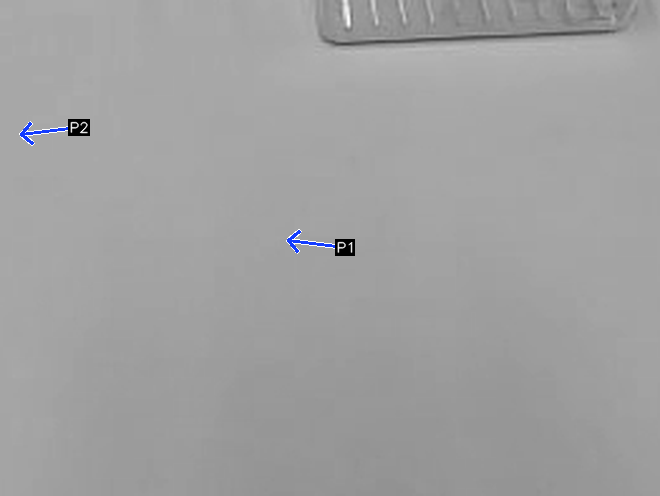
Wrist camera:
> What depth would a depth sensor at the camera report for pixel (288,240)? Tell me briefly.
Maybe 17 inches.
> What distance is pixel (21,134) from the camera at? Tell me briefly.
I'd estimate 17 inches.
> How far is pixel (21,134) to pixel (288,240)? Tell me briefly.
It comes to 4 inches.
